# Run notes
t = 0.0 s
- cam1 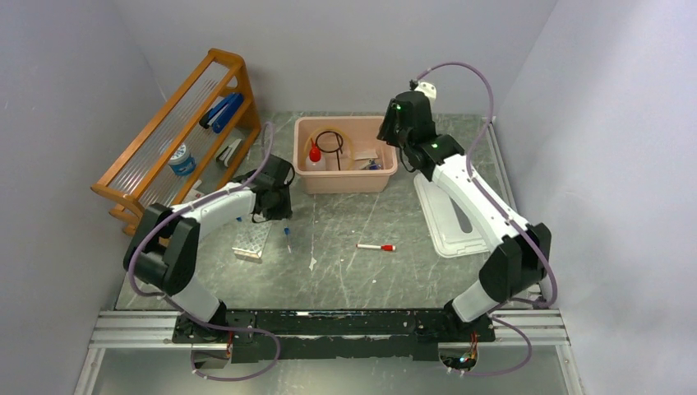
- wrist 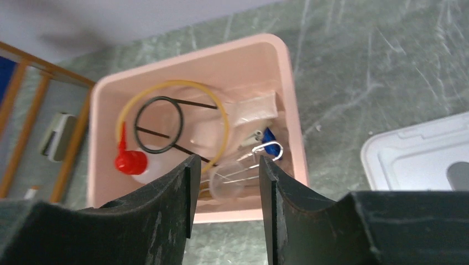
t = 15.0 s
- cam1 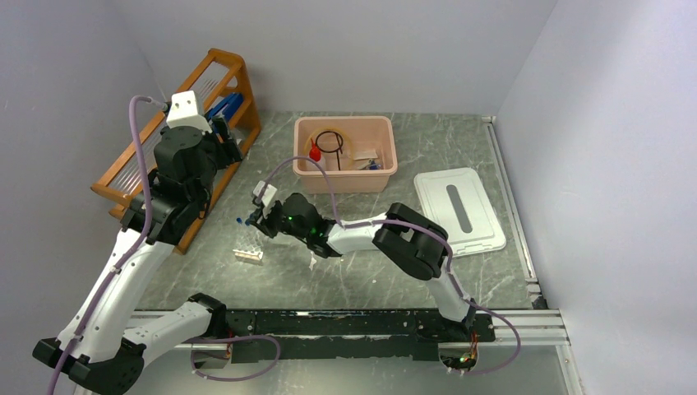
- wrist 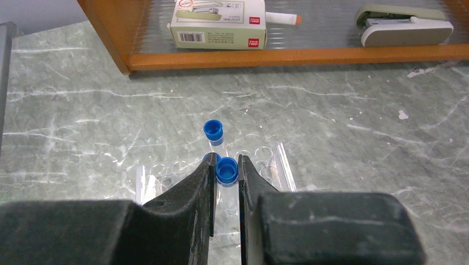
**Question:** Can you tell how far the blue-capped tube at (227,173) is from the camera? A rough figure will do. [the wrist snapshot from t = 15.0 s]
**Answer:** Depth: 14 centimetres.

